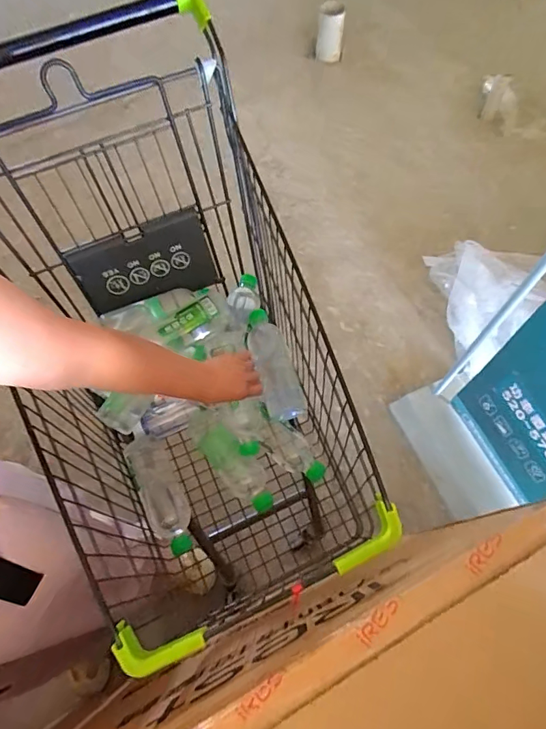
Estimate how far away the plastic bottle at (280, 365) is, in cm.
74.3
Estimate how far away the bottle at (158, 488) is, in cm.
71.4
